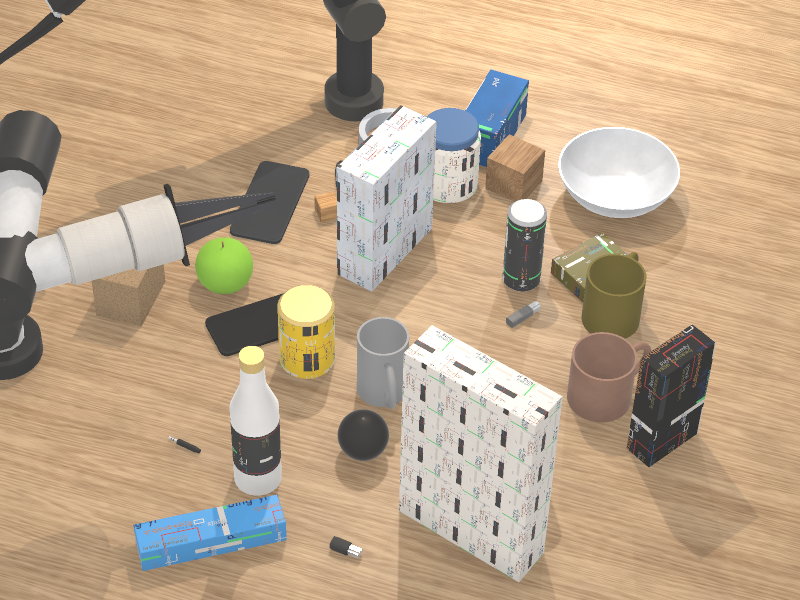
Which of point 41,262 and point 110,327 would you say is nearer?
point 41,262

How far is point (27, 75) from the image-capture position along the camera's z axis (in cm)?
304.7

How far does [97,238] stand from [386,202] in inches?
18.98

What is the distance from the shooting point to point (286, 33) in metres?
3.128

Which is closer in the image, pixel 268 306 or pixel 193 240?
pixel 193 240

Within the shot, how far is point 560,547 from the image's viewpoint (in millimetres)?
2453

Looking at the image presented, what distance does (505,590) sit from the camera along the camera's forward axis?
2.407 m

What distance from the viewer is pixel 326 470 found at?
2529 millimetres

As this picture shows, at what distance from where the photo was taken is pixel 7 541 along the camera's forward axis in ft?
8.017

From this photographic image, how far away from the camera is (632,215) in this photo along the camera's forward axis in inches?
110.61

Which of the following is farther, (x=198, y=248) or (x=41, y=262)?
(x=198, y=248)

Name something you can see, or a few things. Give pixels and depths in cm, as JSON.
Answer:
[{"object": "mug", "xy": [381, 361], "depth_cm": 253.8}]

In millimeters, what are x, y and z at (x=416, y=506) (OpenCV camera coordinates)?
(20, 255, 2454)

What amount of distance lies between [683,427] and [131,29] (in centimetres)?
114.3

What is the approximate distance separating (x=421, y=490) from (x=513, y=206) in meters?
0.454

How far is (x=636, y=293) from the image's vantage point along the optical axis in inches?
103.77

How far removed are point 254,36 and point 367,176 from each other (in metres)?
0.602

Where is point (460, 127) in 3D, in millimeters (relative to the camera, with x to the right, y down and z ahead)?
(85, -243, 2808)
